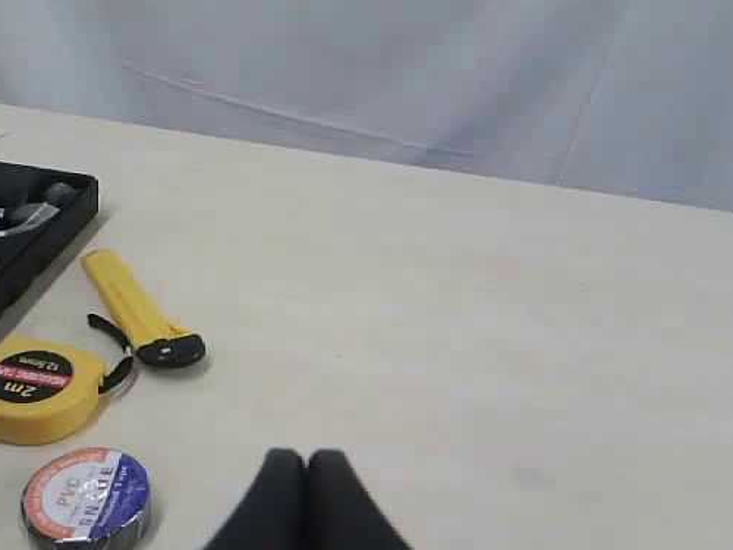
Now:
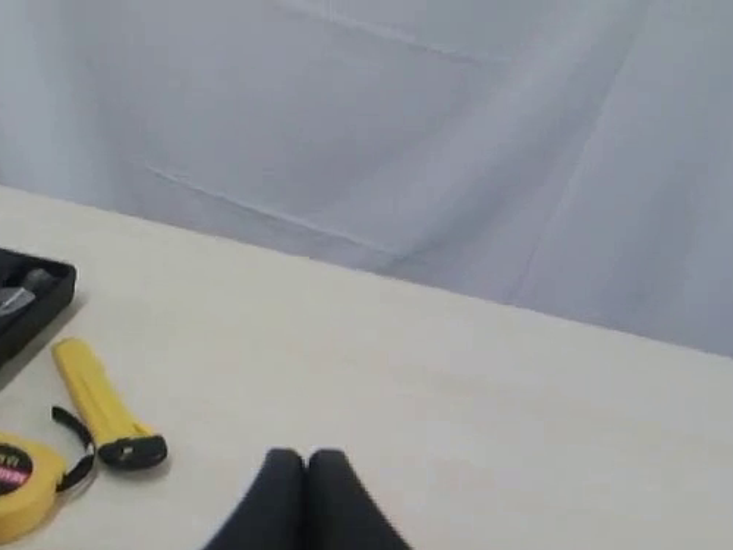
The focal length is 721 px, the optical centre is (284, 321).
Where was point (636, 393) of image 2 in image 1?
[686, 260]
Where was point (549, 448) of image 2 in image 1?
[594, 320]
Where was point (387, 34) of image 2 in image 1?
out of view
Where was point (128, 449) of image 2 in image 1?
[165, 349]
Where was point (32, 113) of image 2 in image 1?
[39, 30]
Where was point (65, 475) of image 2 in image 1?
[105, 377]
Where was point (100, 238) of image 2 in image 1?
[119, 149]
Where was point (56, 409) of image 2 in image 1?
[91, 316]
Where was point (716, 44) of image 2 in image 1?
out of view
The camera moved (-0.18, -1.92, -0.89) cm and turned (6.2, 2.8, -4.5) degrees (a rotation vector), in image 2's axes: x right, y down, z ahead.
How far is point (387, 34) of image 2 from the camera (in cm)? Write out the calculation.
Match in image 1: out of view, so can't triangulate
Depth: about 82.3 cm
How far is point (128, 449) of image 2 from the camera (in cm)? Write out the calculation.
Match in image 1: (165, 349)
Lens distortion: small
With the camera's turn undone = (165, 349) rotated by (-6.2, -2.8, 4.5) degrees = (122, 417)
Shift in y = 417 - 449 = -32 px
Pixels from centre = 417 - 321 = 96 px
Depth = (focal length * move down - pixels from centre * move ahead) / shift = (721 * (-1.92) - 96 * (-0.89)) / (-32) = (-1384.32 - (-85.44)) / (-32) = -1298.88 / (-32) = 40.6 cm
